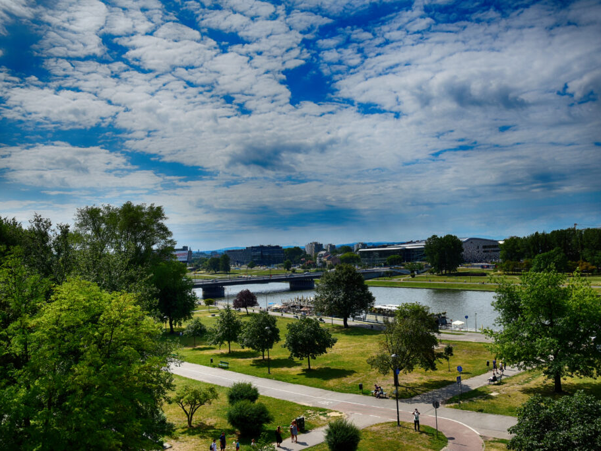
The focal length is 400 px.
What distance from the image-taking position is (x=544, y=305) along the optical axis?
29.1m

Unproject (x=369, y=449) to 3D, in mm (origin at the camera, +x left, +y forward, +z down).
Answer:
(-3634, 21112, 11720)

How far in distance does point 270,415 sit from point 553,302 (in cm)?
2132

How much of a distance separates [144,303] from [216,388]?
12.6 m

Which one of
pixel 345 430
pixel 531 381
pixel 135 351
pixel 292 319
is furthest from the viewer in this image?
pixel 292 319

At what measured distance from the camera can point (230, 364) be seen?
137ft

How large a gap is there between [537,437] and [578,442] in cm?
169

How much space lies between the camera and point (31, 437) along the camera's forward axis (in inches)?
545

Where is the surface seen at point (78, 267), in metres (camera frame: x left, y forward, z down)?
(15.11, 27.65, 2.84)

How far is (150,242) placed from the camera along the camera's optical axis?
60.8 meters

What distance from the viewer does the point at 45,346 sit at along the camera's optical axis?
1535cm

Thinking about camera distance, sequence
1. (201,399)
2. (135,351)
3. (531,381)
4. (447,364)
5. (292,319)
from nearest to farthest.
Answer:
(135,351), (201,399), (531,381), (447,364), (292,319)

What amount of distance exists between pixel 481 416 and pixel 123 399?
2112 cm

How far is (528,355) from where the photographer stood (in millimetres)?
28648

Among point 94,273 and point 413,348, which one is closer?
point 94,273

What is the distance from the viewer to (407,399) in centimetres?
2938

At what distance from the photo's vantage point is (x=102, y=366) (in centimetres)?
1564

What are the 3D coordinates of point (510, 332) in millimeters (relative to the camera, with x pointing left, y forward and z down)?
(-15667, 29983, 7991)

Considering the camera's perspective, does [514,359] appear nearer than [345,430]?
No

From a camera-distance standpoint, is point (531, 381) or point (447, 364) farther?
point (447, 364)

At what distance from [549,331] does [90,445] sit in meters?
28.5

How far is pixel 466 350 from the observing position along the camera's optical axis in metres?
43.0

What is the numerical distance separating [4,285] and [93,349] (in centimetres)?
485
